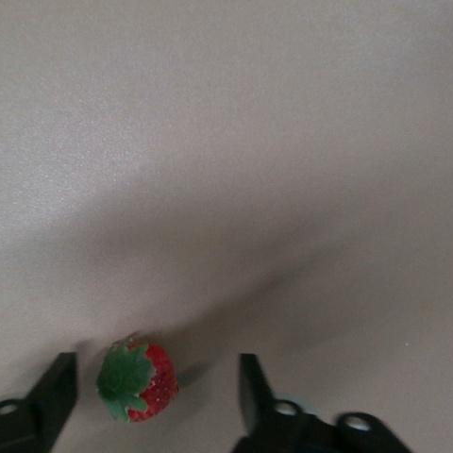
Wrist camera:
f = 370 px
Q: How far do the arm's fingertips sit from the strawberry?
1) 0.4cm 2) 4.6cm 3) 1.0cm 4) 2.1cm
A: 4
